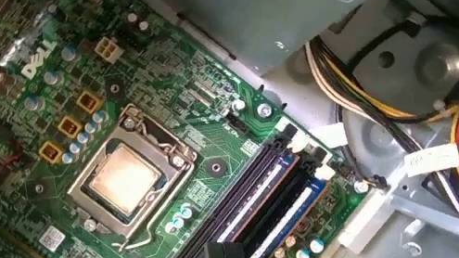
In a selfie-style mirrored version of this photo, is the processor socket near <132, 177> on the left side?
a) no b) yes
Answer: a)
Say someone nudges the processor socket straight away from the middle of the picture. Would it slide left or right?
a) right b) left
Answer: b)
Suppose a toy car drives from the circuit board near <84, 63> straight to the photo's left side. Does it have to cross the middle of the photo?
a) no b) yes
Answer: a)
